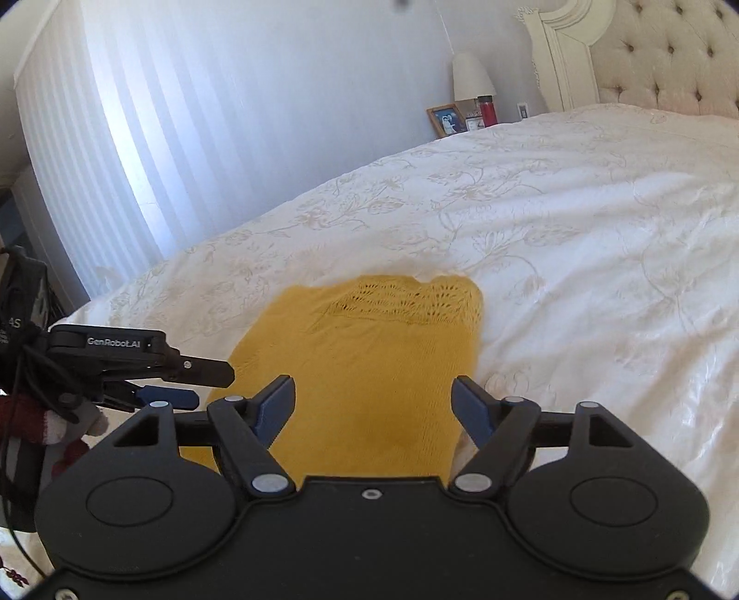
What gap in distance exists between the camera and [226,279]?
0.499 meters

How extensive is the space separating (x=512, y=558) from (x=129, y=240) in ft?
5.206

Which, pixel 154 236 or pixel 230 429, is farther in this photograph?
pixel 154 236

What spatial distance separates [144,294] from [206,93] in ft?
3.155

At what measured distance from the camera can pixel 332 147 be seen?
4.378ft

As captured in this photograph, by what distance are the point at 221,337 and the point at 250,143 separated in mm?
1088

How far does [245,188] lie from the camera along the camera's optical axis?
1237mm

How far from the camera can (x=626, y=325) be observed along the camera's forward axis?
21.6 centimetres

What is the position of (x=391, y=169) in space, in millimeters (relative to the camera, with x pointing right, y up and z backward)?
(37, 273, -665)

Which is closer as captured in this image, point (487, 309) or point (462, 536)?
point (462, 536)

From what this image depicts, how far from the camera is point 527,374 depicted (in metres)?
0.220

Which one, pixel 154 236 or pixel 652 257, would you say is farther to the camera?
pixel 154 236

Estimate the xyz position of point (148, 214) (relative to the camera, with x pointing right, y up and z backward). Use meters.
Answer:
(-0.867, 0.343, -1.092)

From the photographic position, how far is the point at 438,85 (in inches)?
56.20

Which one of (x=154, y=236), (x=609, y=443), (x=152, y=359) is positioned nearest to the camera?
(x=609, y=443)

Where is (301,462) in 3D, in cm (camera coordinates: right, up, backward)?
(-4.6, -10.2, -20.1)

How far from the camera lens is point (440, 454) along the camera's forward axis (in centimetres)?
18.3

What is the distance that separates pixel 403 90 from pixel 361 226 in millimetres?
1241

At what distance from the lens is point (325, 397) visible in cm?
24.5

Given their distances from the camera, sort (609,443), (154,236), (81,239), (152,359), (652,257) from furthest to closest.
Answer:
(81,239), (154,236), (652,257), (152,359), (609,443)

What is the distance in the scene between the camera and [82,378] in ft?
0.485

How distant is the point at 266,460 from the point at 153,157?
1.391m

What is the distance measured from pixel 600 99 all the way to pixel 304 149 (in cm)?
117.7
